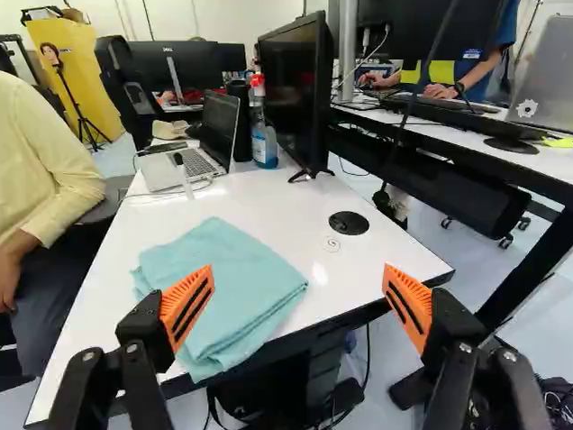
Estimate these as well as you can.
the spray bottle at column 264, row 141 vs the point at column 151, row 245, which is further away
The spray bottle at column 264, row 141.
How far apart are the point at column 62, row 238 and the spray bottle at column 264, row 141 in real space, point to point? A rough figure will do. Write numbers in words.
Sixty-eight centimetres.
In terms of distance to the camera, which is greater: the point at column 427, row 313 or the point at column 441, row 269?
The point at column 441, row 269.
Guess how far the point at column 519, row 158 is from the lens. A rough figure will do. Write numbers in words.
Thirty-four centimetres.
